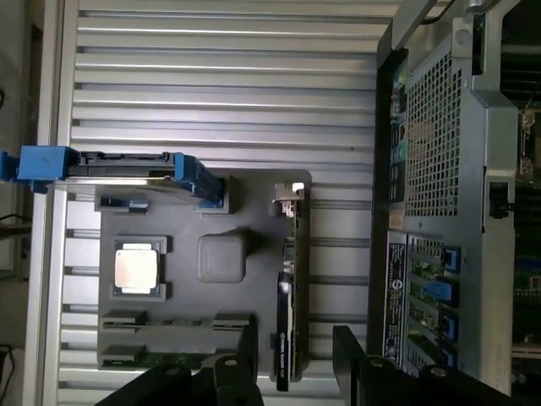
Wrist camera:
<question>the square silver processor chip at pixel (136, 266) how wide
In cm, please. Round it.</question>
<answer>Around 4 centimetres.</answer>
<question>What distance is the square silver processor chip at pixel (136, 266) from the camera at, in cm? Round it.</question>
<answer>Around 33 centimetres.</answer>
